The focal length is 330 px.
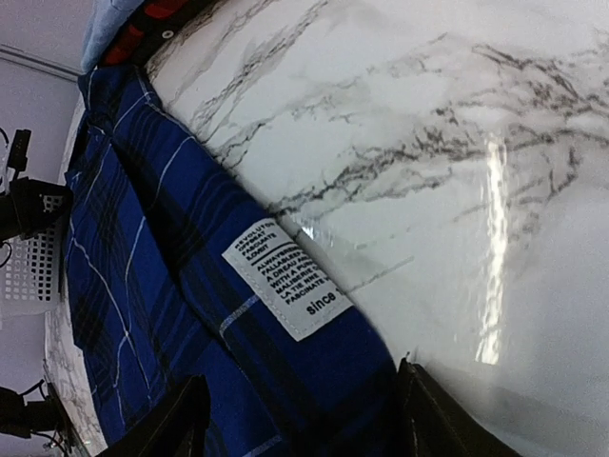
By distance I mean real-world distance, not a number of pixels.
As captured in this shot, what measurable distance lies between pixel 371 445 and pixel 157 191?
0.18 metres

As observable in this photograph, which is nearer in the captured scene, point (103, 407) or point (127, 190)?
point (127, 190)

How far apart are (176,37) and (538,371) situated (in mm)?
354

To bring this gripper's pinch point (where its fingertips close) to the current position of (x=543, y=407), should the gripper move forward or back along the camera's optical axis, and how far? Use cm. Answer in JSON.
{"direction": "back", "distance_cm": 2.7}

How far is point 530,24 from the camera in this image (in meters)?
0.08

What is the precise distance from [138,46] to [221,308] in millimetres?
290

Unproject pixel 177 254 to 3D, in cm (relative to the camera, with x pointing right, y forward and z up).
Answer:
(-6.3, 16.6, -1.5)

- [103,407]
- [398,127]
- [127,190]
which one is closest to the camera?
[398,127]

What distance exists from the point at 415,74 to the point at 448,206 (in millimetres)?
53

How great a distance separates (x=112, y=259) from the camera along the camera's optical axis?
0.22 meters

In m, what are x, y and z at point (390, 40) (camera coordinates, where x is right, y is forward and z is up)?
(0.039, 0.119, 0.078)

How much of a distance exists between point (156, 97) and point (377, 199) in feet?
0.76

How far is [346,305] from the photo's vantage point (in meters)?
0.11

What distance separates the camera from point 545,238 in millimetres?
76

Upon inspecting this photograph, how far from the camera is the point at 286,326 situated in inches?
4.44

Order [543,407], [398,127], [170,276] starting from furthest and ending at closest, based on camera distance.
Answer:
[170,276] → [398,127] → [543,407]

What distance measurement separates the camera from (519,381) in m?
0.07

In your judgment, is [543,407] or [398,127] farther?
[398,127]

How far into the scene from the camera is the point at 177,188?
0.585 ft

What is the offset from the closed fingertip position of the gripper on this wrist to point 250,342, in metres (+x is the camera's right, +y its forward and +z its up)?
(-0.018, 0.023, 0.008)

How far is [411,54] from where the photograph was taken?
0.368ft

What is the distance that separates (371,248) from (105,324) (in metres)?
0.23

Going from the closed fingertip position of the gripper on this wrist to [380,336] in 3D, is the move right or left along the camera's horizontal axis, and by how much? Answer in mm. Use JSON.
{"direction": "right", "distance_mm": 27}

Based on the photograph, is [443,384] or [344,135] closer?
[443,384]

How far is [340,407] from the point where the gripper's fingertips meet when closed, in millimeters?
16

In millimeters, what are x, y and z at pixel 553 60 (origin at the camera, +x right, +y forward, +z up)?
(86, 76, 55)

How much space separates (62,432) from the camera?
1.330 feet
